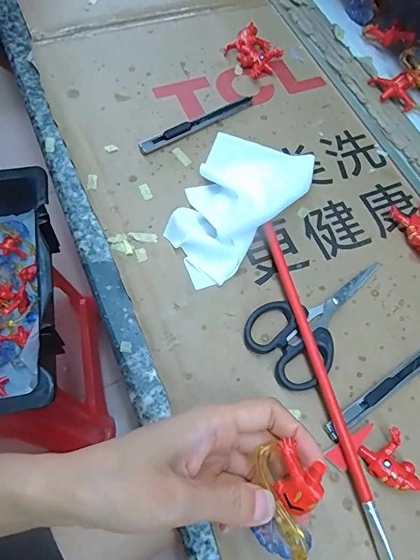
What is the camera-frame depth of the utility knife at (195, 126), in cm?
37.1
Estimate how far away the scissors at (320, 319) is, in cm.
30.5
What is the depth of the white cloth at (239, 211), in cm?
33.2
